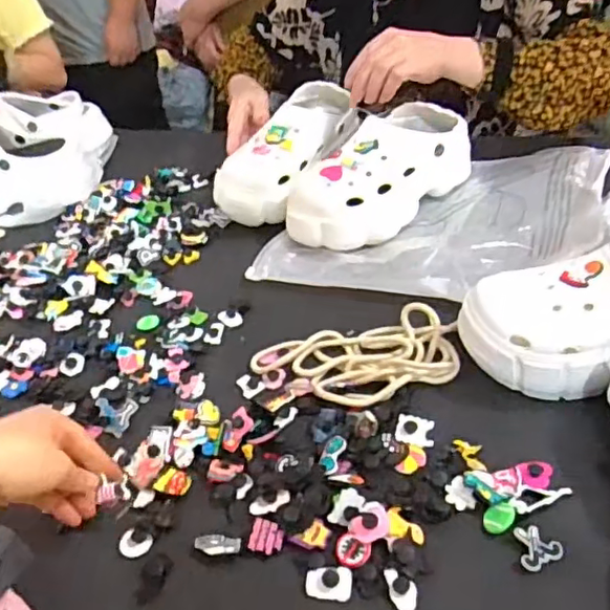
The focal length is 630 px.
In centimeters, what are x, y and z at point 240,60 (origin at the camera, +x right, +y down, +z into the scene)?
(-10.8, -41.1, 105.1)

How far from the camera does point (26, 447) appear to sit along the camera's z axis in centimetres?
40.1

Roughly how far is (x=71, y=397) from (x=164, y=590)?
9.25 inches

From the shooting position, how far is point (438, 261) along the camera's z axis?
64.0cm

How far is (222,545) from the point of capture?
45.4 cm

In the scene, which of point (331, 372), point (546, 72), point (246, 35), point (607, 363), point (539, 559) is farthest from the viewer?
point (246, 35)

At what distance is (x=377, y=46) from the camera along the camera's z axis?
0.756 m

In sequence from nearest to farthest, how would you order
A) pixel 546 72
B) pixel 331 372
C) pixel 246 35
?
pixel 331 372, pixel 546 72, pixel 246 35

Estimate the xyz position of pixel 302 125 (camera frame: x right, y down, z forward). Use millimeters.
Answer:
(-3, -231, 805)

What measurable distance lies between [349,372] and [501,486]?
0.545 ft

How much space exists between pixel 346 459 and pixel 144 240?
0.427 metres

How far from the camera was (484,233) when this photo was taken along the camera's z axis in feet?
2.159

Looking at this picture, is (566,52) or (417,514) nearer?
(417,514)

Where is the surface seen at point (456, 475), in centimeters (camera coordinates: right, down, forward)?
(11.4, 12.8, 47.2)

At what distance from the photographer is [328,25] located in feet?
3.401

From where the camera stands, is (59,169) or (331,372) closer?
(331,372)

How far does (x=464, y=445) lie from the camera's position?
1.621 ft

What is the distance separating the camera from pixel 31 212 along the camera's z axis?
2.869 feet

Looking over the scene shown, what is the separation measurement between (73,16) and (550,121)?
4.387 feet

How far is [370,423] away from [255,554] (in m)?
0.140

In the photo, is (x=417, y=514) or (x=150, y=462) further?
(x=150, y=462)

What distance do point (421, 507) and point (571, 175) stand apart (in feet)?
1.343

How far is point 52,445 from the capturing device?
420 mm
